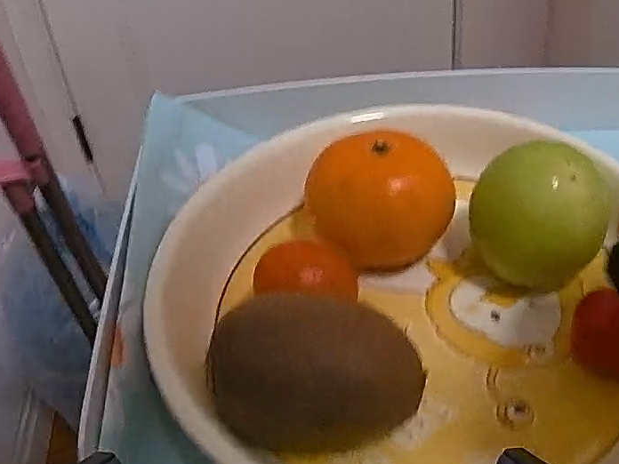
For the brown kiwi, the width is 65 millimetres.
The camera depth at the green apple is 213 millimetres.
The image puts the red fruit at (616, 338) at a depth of 201 millimetres.
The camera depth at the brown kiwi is 187 millimetres.
